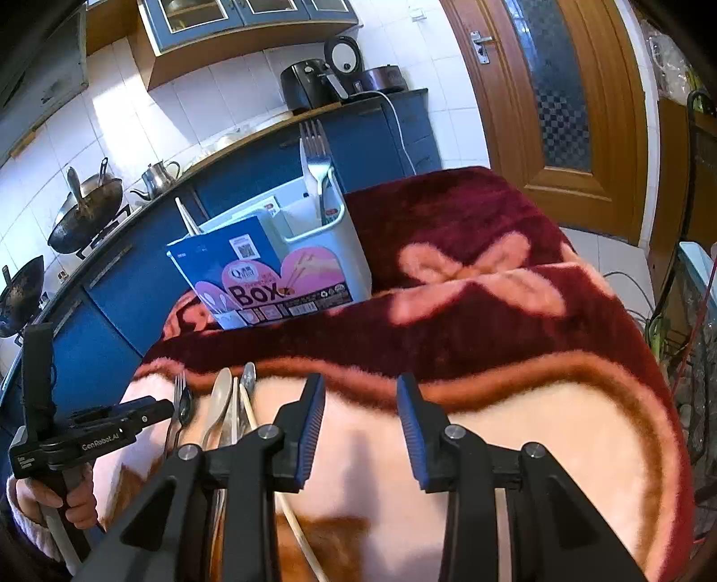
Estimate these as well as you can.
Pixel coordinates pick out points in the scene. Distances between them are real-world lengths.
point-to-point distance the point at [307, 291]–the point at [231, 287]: 0.075 metres.
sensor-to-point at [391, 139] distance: 1.020 metres.
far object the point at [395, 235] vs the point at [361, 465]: The point at [395, 235].
